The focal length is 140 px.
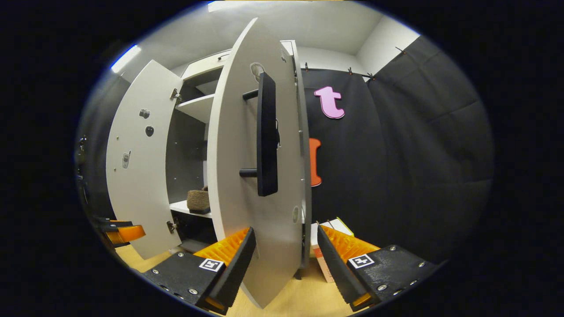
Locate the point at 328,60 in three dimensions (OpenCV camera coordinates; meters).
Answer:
(0.435, -1.117, 0.962)

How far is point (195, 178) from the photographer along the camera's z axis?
0.623 meters

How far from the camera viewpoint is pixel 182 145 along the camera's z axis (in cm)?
52.5

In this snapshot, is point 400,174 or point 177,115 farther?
point 400,174

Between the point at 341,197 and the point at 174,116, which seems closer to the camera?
the point at 174,116

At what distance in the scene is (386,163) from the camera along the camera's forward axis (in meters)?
0.735

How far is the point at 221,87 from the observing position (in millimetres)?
131

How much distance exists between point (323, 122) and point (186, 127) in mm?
747

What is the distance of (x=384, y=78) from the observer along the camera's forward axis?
2.346ft

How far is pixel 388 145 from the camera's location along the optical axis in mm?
742

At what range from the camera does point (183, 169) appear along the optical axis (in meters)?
0.534

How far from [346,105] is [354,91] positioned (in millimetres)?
179

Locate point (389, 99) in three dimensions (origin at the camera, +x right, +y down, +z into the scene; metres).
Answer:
(0.808, -0.537, 0.729)

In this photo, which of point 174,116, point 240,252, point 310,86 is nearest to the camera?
point 240,252

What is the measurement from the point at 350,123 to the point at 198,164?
924 millimetres

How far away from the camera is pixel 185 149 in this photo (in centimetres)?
54.8

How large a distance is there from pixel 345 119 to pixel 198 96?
0.879 m

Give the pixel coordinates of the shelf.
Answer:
(187, 207)
